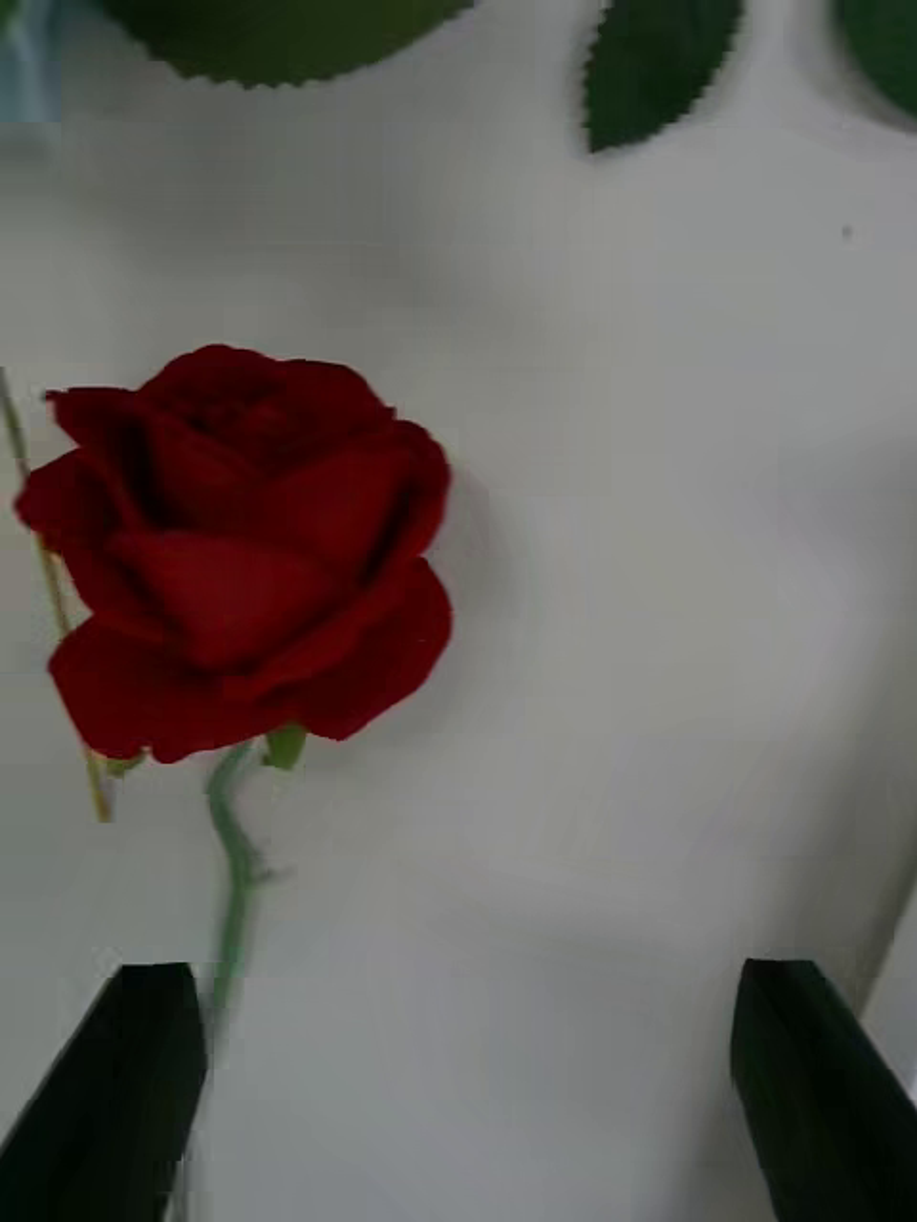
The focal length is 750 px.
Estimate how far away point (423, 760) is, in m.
0.215
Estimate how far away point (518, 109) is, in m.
0.174
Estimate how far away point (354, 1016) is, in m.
0.237
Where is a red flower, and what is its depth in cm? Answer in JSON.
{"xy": [220, 545], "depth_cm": 13.5}
